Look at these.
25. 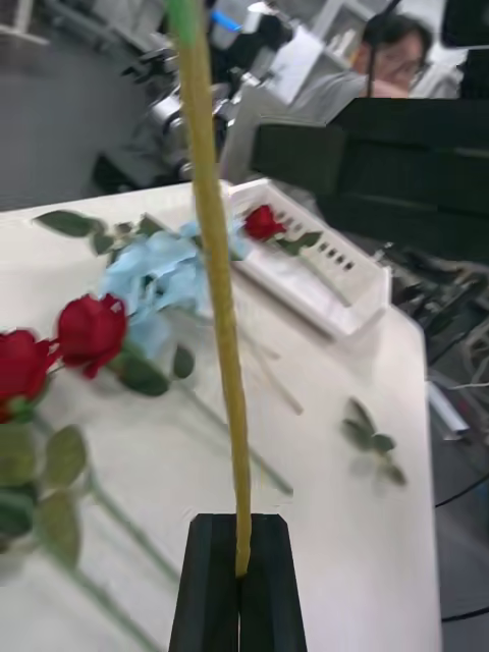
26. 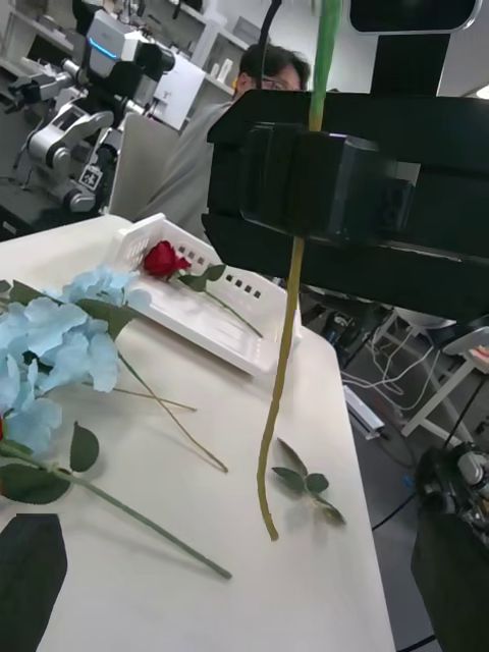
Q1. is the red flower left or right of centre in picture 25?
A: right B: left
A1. B

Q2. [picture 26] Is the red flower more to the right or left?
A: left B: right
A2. A

